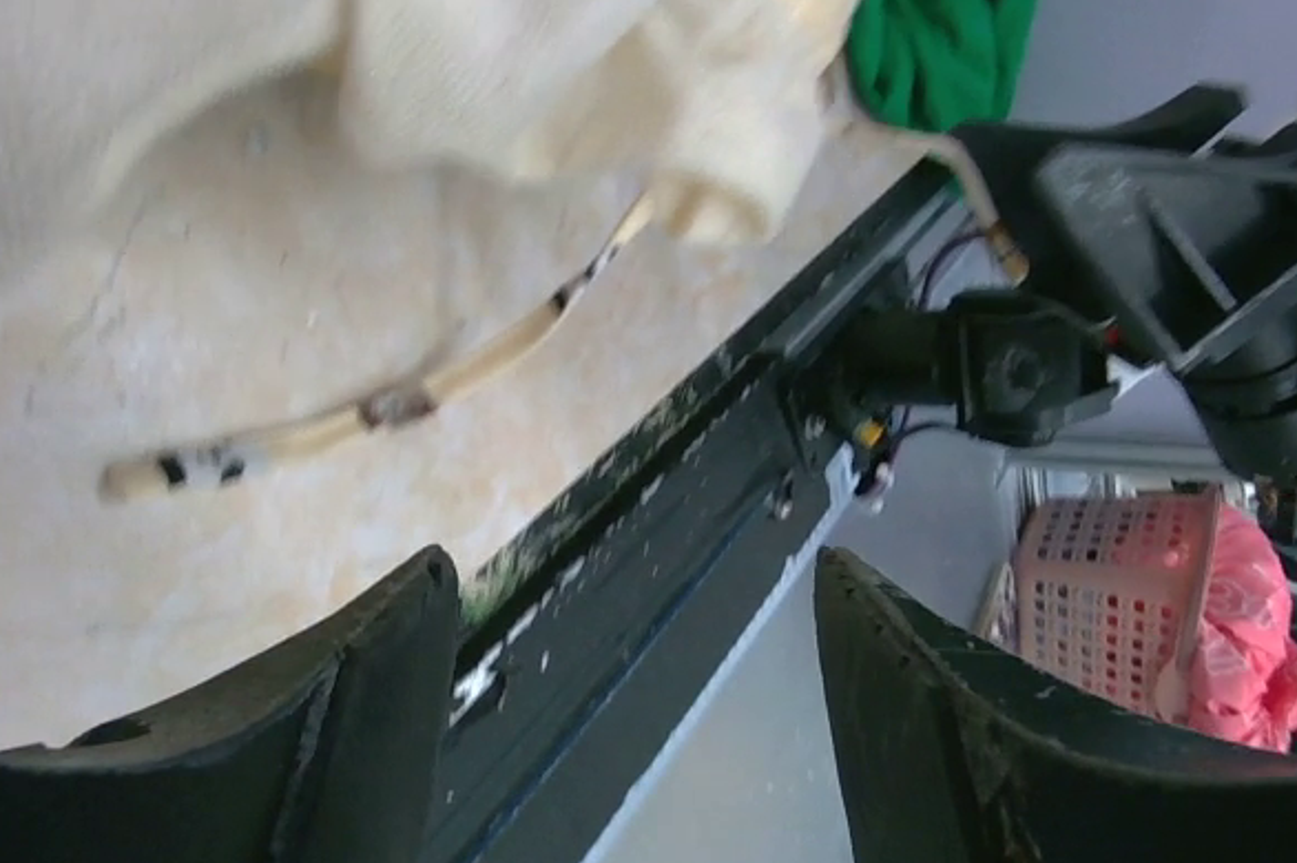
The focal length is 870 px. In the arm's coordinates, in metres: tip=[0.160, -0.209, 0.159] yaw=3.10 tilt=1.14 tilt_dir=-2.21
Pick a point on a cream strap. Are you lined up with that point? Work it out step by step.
Cream strap: at (215, 463)
Where the gripper would land, going straight down: (231, 520)
Error right in the image ≈ -0.005 m
Error up in the image ≈ 0.016 m
Image right, in the arm's axes = (cos(yaw), sin(yaw)) = (cos(3.10), sin(3.10)) = (-0.999, 0.042)
Image up, in the arm's axes = (-sin(yaw), cos(yaw)) = (-0.042, -0.999)
Move = error right × image right + error up × image up = -0.005 × (-0.999, 0.042) + 0.016 × (-0.042, -0.999) = (0.004, -0.016) m
Goal = tip + move = (0.160, -0.209) + (0.004, -0.016) = (0.164, -0.225) m
Distance to move = √(0.004² + (-0.016)²) = 0.016 m
Lined up (within 0.02 m)? 0.016 < 0.02, so yes
